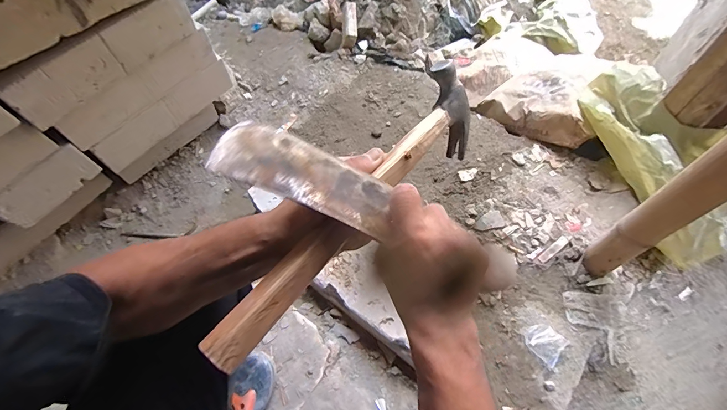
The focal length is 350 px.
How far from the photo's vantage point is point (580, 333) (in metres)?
0.804

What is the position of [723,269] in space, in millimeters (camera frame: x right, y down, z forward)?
(1147, 205, 1107)

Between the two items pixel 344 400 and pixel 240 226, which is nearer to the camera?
pixel 240 226

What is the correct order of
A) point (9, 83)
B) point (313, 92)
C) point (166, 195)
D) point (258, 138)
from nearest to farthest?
point (258, 138) → point (9, 83) → point (166, 195) → point (313, 92)

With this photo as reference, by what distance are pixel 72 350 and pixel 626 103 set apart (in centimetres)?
131.9

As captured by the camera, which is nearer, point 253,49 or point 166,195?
point 166,195

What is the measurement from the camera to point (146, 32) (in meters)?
0.761

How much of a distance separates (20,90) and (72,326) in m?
0.600

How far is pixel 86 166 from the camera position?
80.6cm

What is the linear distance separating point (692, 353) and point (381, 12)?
140.6cm

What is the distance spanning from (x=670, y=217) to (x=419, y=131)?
0.578 metres

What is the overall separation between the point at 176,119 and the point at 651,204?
1.108 metres

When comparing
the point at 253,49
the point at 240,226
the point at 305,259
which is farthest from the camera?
the point at 253,49

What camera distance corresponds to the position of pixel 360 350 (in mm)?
768

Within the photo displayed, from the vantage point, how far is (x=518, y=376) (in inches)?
30.02

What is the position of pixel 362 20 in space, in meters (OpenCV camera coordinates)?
(-0.003, -0.629, 1.186)

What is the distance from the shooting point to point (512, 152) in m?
1.031

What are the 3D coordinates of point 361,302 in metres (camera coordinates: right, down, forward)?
(-0.005, 0.207, 0.741)

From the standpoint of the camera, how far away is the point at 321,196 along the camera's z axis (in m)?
0.271

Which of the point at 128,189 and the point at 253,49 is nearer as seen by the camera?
the point at 128,189

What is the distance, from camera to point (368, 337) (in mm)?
787

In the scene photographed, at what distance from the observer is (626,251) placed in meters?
0.745

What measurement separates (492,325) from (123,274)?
0.752 metres
